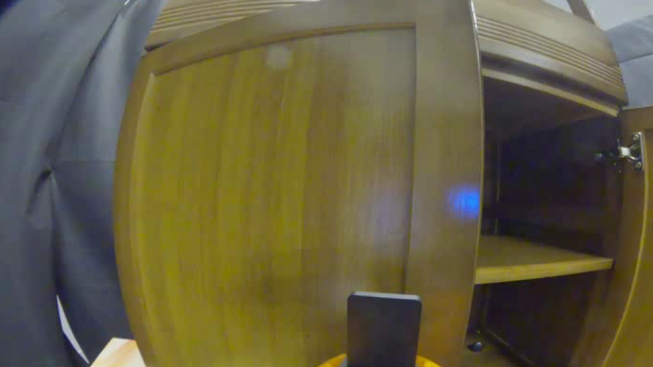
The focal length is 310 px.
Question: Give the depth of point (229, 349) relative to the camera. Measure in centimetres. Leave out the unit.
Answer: 19.6

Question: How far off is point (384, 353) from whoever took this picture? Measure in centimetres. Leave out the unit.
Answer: 10.3

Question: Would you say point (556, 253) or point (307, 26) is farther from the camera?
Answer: point (556, 253)

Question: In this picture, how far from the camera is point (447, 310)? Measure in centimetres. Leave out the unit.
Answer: 14.0

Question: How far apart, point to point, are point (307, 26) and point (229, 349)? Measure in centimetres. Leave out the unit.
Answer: 27.4

